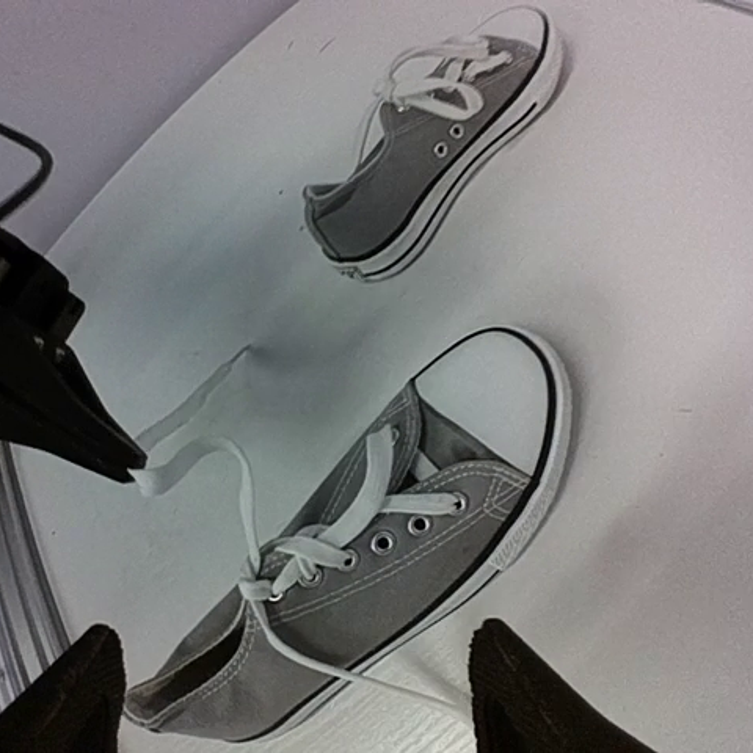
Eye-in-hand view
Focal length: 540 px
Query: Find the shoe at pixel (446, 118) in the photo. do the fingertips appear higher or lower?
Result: lower
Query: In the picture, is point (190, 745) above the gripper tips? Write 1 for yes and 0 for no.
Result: 0
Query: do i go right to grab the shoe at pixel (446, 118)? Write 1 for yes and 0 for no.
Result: 1
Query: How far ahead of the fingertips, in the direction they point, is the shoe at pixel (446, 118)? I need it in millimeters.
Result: around 262 millimeters
